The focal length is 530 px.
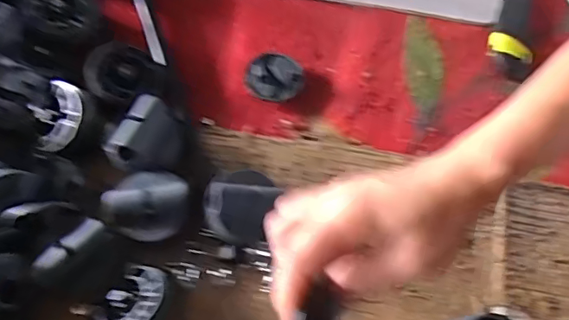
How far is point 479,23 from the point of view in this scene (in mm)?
573

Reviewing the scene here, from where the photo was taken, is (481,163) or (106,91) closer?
(481,163)

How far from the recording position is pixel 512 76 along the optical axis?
0.546m

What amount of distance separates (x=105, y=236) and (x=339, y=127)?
0.772 feet

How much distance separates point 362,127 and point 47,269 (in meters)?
0.301

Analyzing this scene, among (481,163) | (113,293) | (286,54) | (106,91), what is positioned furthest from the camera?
(286,54)

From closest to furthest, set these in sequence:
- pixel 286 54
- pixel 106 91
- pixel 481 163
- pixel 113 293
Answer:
pixel 481 163
pixel 113 293
pixel 106 91
pixel 286 54

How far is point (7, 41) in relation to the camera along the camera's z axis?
504 millimetres

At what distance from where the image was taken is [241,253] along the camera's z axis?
45.6 centimetres

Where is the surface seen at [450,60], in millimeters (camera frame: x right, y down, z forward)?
(177, -106, 559)

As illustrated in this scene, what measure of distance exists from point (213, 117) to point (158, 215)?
12.4cm

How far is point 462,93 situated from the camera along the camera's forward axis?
1.779 ft

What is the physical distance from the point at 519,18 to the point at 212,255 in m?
0.412

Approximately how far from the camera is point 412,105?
1.745 feet

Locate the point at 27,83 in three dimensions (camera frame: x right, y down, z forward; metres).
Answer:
(-0.226, -0.067, 0.483)

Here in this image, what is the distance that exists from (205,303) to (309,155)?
6.46 inches

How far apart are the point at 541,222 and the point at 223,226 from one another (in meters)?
0.291

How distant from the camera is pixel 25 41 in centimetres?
51.1

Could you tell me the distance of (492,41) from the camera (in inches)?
21.62

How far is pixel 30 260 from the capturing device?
1.370 feet

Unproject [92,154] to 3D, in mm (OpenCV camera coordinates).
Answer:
(-172, -5, 486)

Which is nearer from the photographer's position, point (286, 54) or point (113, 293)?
point (113, 293)

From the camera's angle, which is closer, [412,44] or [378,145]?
[378,145]
